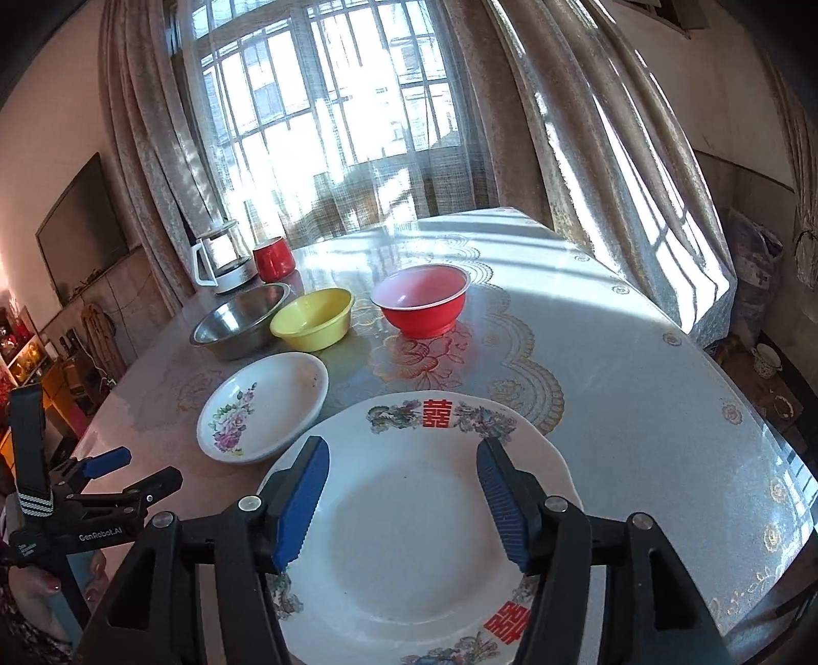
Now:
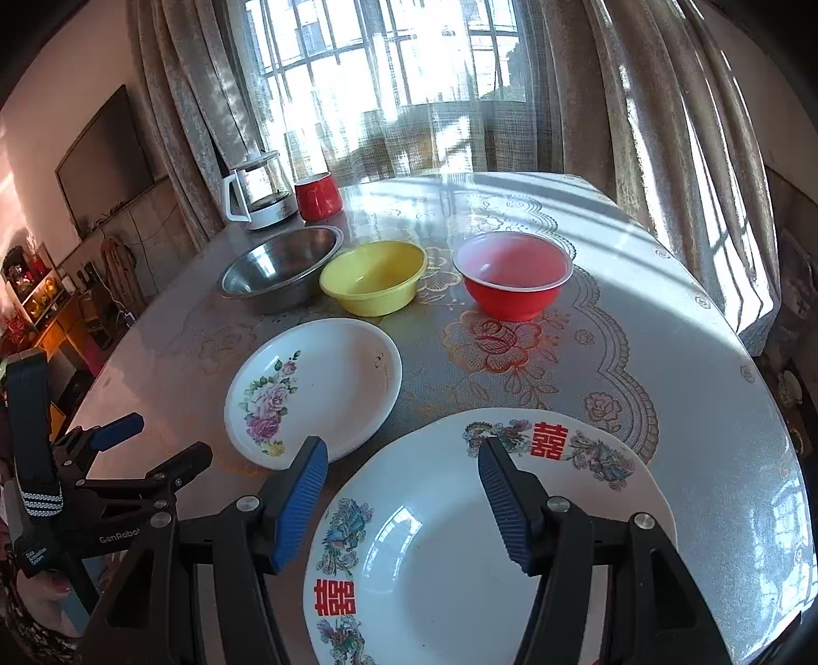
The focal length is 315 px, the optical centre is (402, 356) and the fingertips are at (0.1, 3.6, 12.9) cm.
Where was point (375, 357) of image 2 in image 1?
[312, 379]
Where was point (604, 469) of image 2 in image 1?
[488, 429]
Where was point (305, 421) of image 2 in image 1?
[260, 433]
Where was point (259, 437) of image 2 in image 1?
[224, 447]
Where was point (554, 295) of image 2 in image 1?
[460, 308]
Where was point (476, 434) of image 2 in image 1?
[377, 415]
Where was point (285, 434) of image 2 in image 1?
[244, 443]
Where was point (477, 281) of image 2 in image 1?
[385, 307]
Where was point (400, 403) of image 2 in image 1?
[329, 411]
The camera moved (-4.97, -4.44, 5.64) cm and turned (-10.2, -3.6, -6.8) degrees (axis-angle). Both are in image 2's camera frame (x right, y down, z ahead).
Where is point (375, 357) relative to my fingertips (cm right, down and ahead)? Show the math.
Same point in image 1: (312, 379)
Lens distortion: small
Without the rotation = (312, 379) rotated by (10.2, 3.6, 6.8) degrees = (334, 313)
Parallax in y = 313 - 357 = -44 px
Pixels from centre = 313 - 356 = -43 px
Depth = (focal length * move down - pixels from centre * move ahead) / parallax = (315 * (-4.44) - (-43) * 5.64) / (-44) = (-1398.6 - (-242.52)) / (-44) = -1156.08 / (-44) = 26.3 cm
Right of the camera = (x - centre x) * depth / focal length = (375 - 402) * 26.3 / 315 = -2.3 cm
Down from the camera = (y - centre y) * depth / focal length = (357 - 356) * 26.3 / 315 = 0.1 cm
Offset = (right, down, depth) - fingertips = (-2.3, 0.1, 26.3) - (0.1, 3.6, 12.9) = (-2.4, -3.5, 13.4) cm
Is that point where the fingertips would close? no
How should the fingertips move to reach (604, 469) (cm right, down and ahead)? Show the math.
Same point in image 1: (488, 429)
Lens distortion: too large to triangulate
Depth by eye ≈ 14.3 cm
Right of the camera ≈ 11.5 cm
Down from the camera ≈ 6.4 cm
Offset = (right, down, depth) - fingertips = (11.5, 6.4, 14.3) - (0.1, 3.6, 12.9) = (11.4, 2.8, 1.4) cm
Is that point where the fingertips would close? no
